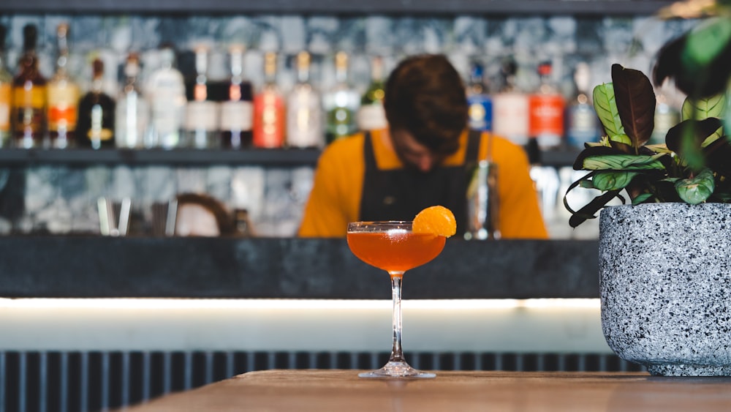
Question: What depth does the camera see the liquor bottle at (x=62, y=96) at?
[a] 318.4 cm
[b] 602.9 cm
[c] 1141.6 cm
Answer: a

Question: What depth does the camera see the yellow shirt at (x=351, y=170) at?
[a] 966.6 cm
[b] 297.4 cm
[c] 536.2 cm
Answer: b

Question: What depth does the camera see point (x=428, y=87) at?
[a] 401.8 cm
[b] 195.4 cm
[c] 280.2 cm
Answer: c

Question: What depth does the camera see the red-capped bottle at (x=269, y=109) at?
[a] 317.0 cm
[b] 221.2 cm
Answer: a

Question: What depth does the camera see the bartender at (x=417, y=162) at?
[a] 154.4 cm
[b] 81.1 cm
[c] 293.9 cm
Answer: c

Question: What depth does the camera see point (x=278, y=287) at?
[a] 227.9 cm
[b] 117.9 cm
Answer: a

